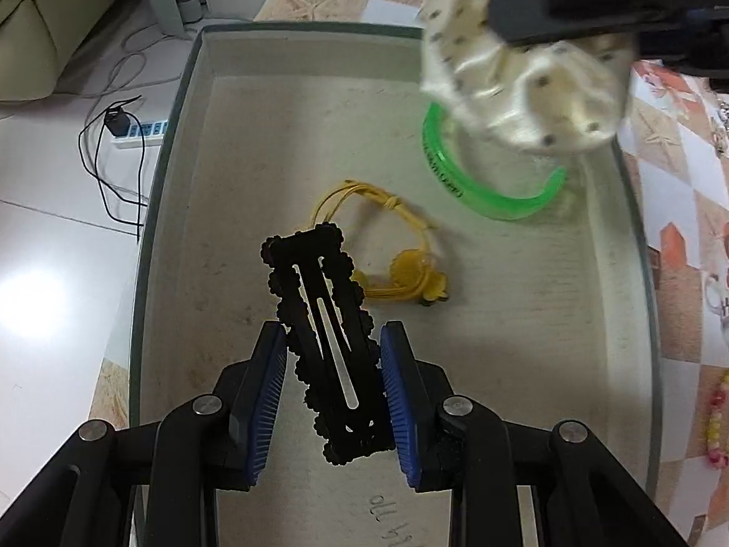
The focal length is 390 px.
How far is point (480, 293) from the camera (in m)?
0.156
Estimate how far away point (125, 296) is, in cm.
15.3
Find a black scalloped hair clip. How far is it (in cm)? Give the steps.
Pixel: (322, 343)
Opposite edges: (295, 354), (372, 330)
Span in pixels = sqrt((372 - 295)**2 + (354 - 330)**2) = 81 px
Physical span ~ 2.6 cm
Distance = focal length * physical span / span in pixels = 390 * 2.6 / 81 = 12.5 cm
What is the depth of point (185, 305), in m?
0.149
